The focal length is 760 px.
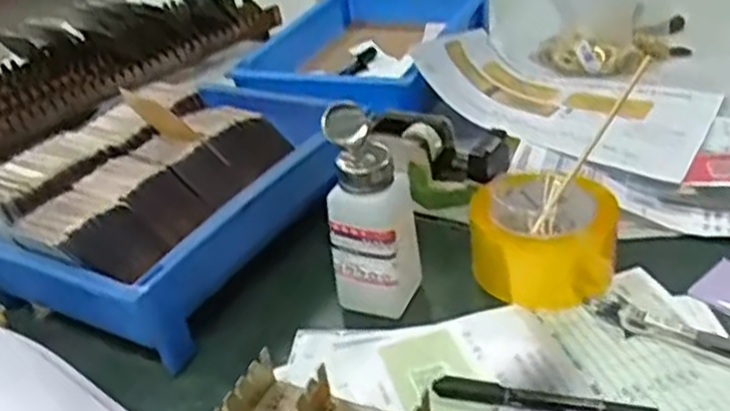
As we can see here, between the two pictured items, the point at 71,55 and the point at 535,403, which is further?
the point at 71,55

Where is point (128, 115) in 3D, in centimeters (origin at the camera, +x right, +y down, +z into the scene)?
(-20.1, -7.6, 64.5)

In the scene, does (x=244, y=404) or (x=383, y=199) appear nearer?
(x=244, y=404)

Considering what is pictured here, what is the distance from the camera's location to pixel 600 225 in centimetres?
58.0

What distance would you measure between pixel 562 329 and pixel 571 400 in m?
0.066

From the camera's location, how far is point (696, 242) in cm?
59.6

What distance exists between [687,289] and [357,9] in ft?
1.948

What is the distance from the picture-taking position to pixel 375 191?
0.524 meters

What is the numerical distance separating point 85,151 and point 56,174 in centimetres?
3.3

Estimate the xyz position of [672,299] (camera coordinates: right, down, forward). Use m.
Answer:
(0.220, 0.067, 0.544)

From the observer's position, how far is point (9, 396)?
50.4 centimetres

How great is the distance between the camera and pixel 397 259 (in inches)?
21.53

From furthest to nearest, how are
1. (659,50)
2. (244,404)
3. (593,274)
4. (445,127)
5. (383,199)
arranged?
(659,50) > (445,127) > (593,274) > (383,199) > (244,404)

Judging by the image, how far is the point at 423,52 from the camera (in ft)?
2.382

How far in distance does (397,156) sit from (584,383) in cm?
25.0

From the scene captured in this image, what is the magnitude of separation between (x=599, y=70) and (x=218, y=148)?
461mm

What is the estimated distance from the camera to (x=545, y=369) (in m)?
0.505

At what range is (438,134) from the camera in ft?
2.163

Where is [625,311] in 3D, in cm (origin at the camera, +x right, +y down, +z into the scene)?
(18.1, 7.4, 53.1)

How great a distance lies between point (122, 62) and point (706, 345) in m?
0.750

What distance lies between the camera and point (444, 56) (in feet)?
2.503

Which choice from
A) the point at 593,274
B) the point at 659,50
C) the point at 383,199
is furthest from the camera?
the point at 659,50

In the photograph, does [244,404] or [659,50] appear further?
[659,50]
